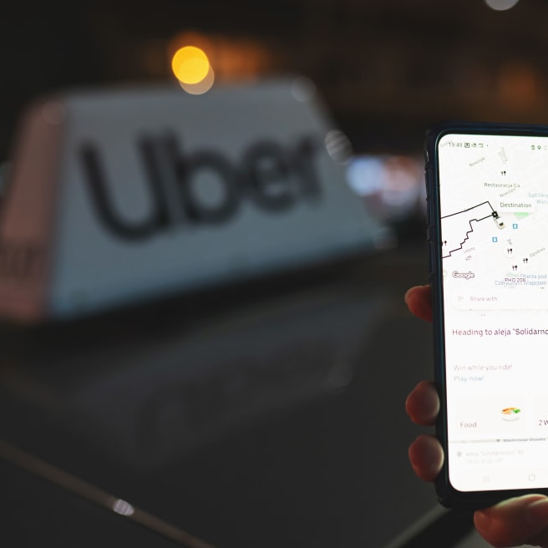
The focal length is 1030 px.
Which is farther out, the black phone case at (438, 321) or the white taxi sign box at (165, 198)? the white taxi sign box
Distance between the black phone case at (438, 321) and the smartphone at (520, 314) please 35 mm
